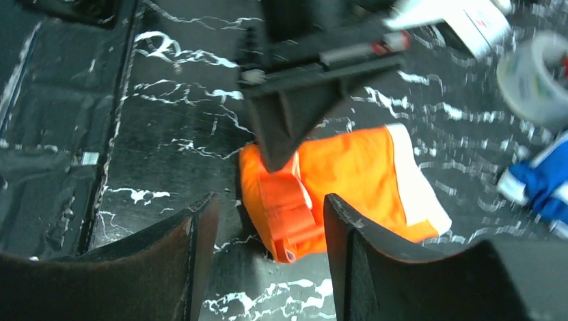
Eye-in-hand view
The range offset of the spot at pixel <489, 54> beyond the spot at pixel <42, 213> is 210 millimeters.
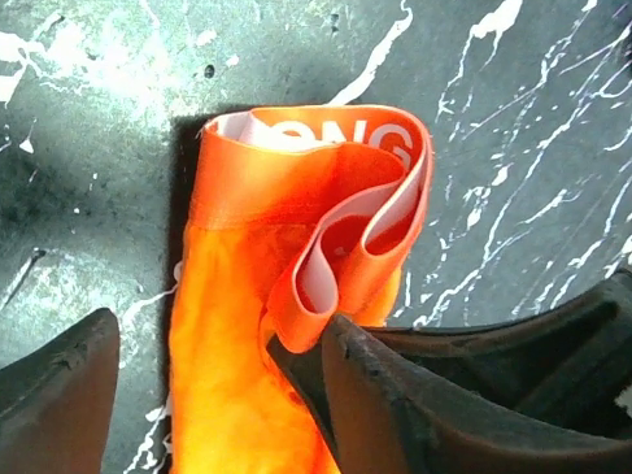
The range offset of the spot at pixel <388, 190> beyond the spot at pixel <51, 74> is 28 millimeters.
